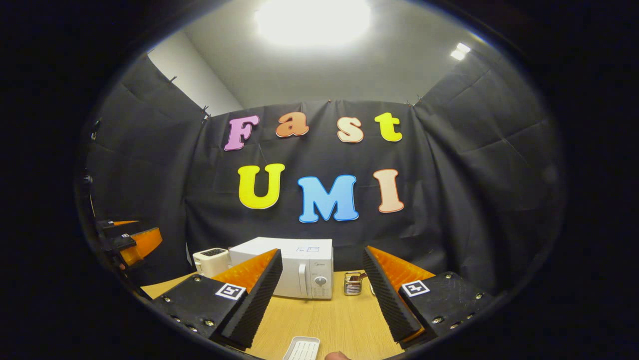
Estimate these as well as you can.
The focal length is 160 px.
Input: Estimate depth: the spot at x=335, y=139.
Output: roughly 101.5 cm
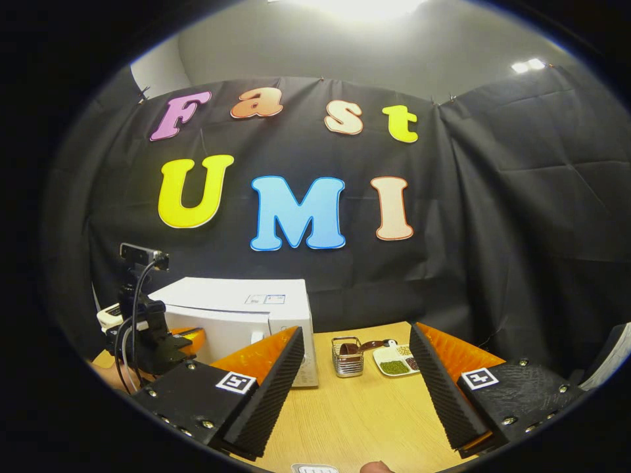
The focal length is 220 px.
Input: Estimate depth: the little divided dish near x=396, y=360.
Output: roughly 44.6 cm
